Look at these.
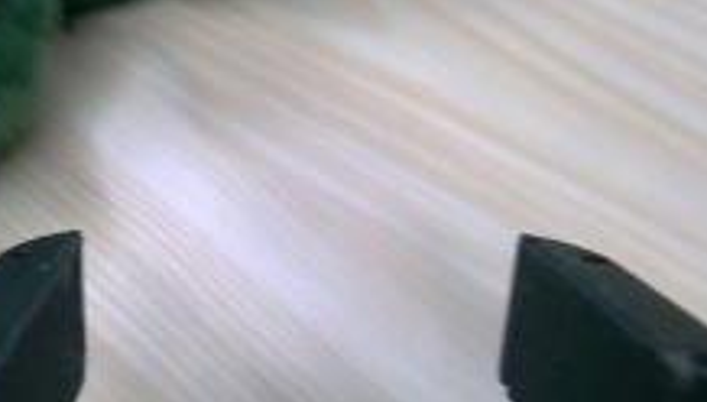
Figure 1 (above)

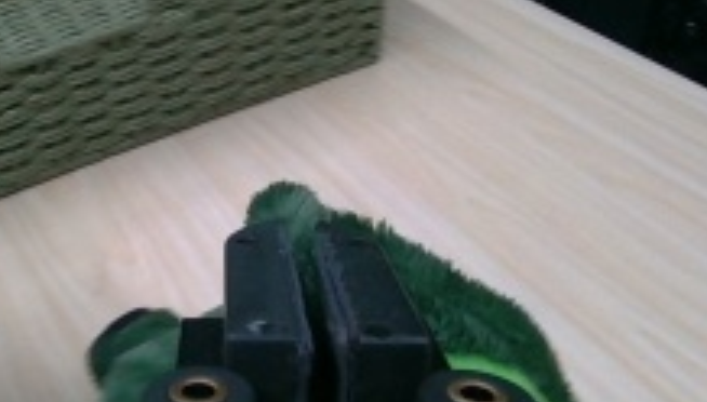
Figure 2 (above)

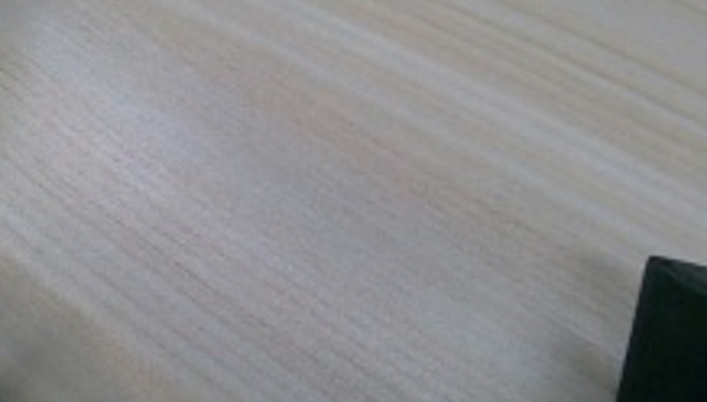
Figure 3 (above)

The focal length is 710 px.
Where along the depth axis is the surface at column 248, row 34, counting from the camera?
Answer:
roughly 5.2 inches
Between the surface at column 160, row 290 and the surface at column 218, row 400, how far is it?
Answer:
roughly 0.8 inches
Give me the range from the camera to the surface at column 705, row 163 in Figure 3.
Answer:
roughly 5.2 inches
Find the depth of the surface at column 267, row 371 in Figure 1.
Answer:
roughly 5.3 inches
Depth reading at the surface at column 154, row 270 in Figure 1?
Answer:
roughly 5.6 inches
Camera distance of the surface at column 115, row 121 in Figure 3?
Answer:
roughly 4.6 inches
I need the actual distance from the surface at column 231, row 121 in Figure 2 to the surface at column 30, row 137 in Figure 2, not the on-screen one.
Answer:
roughly 4.6 inches
